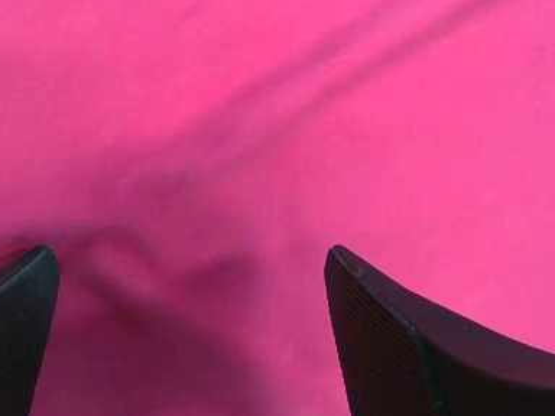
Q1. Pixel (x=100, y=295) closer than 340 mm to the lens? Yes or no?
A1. yes

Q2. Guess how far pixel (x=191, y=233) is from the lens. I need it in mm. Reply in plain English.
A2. It's roughly 163 mm from the lens.

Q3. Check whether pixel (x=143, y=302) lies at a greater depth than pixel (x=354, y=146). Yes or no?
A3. no

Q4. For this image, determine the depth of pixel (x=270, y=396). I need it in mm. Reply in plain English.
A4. Looks like 175 mm.

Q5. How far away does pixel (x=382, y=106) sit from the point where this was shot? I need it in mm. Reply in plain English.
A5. Approximately 191 mm.

